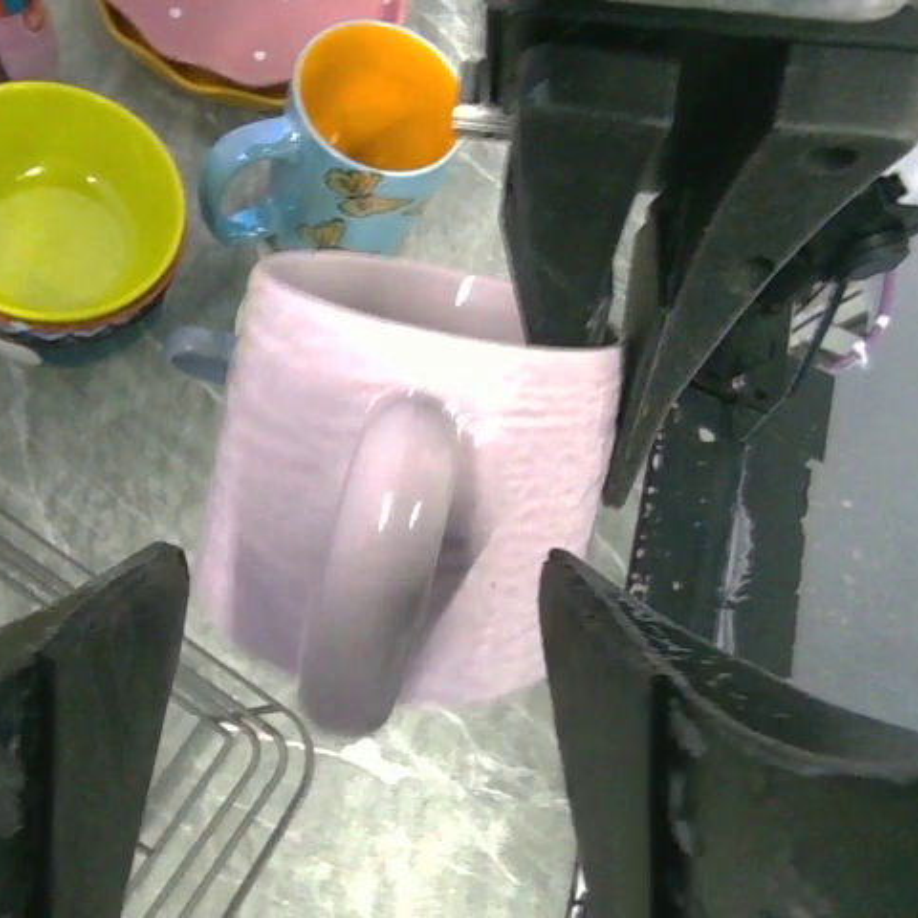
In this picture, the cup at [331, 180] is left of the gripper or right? left
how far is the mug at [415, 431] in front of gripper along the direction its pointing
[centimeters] 1.1
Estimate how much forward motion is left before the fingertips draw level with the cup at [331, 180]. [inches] 10.5
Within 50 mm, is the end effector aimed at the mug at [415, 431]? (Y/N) Y
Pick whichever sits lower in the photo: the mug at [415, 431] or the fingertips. the fingertips
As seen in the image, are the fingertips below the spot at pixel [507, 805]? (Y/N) N
